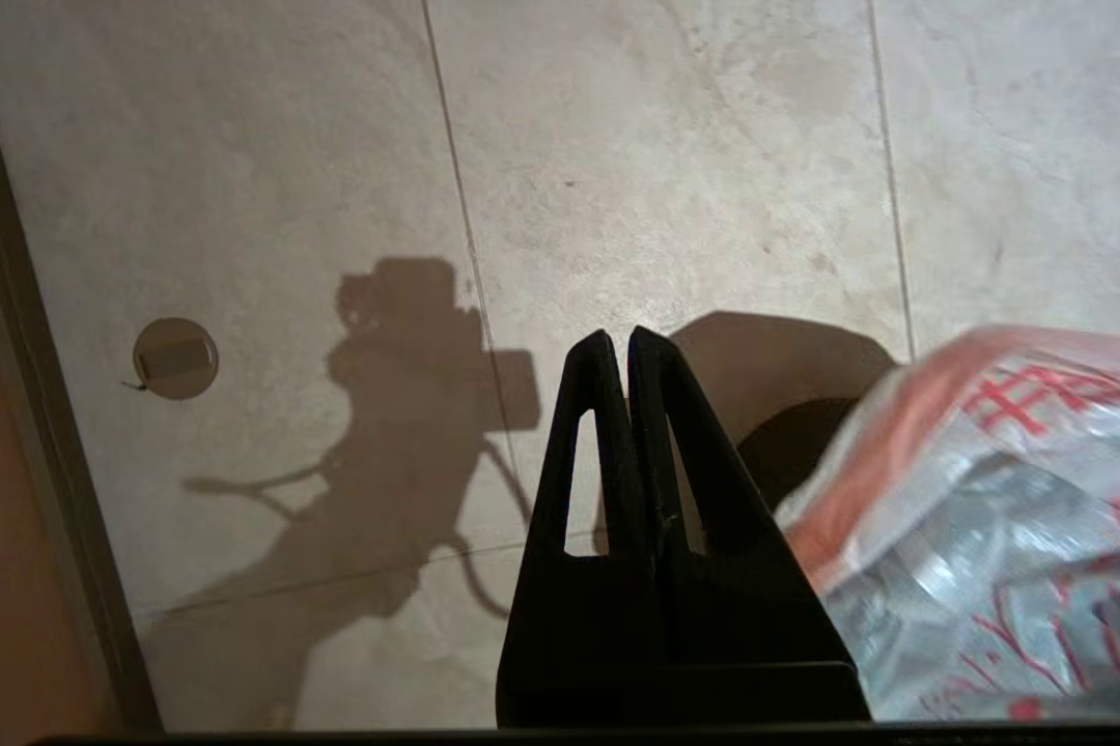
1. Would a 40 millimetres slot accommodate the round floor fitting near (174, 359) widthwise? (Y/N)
N
